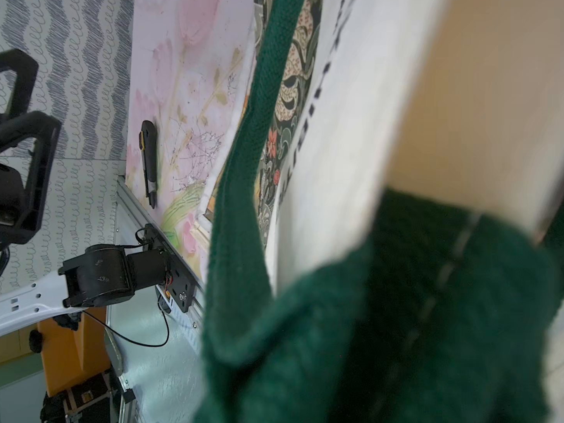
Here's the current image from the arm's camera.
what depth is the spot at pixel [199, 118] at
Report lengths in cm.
about 39.5cm

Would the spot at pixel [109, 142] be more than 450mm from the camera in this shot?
yes

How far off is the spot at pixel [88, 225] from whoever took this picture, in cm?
about 68.1cm

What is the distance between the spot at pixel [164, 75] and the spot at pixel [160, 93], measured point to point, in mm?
about 32mm

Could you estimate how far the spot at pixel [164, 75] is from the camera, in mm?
about 459mm

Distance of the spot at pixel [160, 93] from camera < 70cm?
yes

